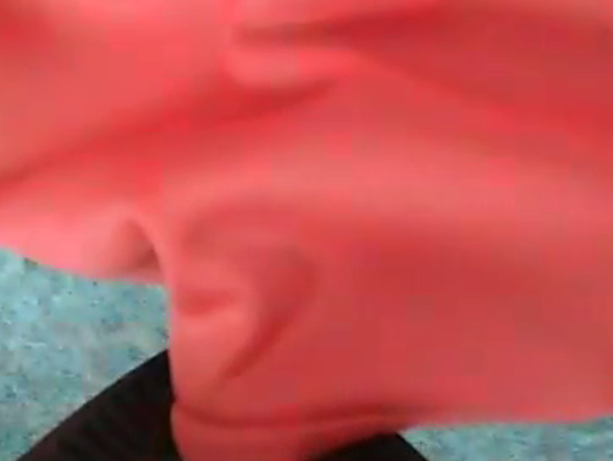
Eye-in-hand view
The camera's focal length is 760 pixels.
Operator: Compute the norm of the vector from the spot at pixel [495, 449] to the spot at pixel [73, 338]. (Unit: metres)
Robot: 0.10
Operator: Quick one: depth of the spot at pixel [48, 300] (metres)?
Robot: 0.17
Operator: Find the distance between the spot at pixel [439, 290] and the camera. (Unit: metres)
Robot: 0.12
